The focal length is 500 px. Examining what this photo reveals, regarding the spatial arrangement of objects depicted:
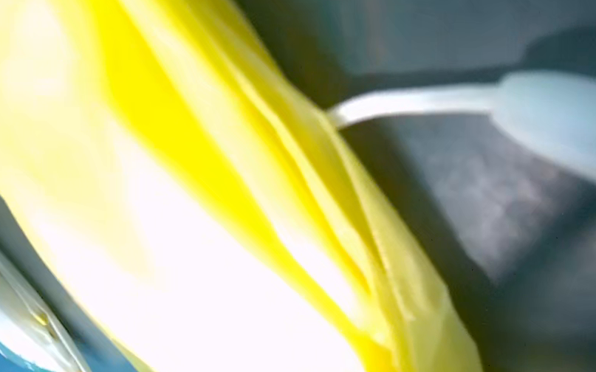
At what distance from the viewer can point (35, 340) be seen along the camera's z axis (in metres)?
0.431

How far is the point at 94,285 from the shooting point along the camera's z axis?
0.589ft

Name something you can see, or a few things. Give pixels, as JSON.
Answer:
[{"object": "white cord toggle", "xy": [571, 122]}, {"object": "raincoat", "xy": [156, 129]}]

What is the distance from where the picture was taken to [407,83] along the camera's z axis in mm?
64

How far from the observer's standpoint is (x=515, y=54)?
52mm

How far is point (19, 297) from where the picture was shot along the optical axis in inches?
17.03

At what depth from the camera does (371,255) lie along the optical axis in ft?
0.252

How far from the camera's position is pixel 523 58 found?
2.04 inches
